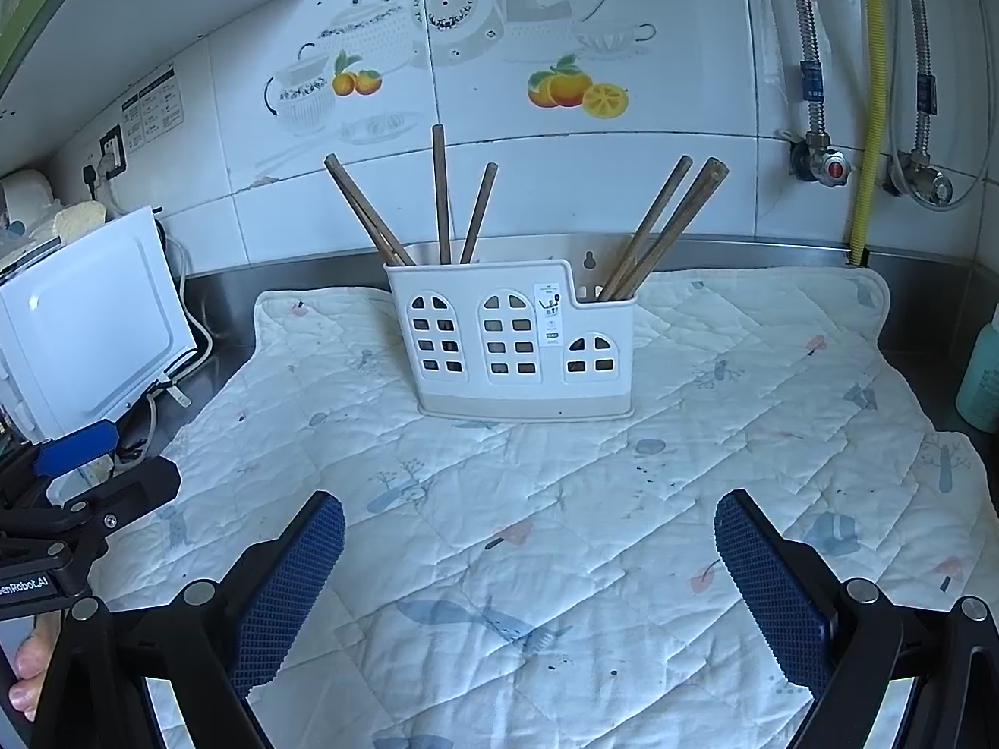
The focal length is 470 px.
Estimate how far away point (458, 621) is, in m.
0.237
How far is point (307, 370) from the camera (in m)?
0.513
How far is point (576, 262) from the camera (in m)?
0.383
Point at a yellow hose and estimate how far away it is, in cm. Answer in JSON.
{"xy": [875, 80], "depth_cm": 29.3}
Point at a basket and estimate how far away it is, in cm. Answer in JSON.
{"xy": [504, 333], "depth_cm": 35.9}
